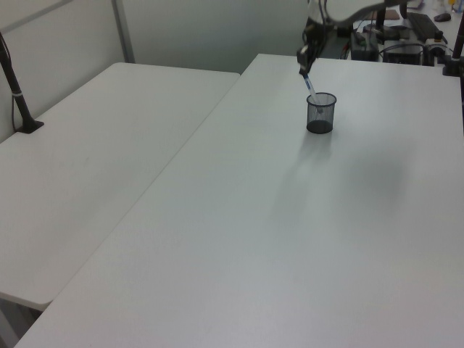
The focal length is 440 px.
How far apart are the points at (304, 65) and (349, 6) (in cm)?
28.1
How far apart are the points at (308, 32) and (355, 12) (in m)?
0.22
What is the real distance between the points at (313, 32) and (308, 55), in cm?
8.4
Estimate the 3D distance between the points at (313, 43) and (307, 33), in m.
0.03
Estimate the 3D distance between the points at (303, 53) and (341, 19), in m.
0.21
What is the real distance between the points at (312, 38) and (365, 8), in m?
0.23
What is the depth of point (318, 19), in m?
1.15
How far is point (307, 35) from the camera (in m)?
1.21
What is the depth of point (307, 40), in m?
1.21
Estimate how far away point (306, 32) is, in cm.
120.5
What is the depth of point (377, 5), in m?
0.96
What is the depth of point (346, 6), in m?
0.99
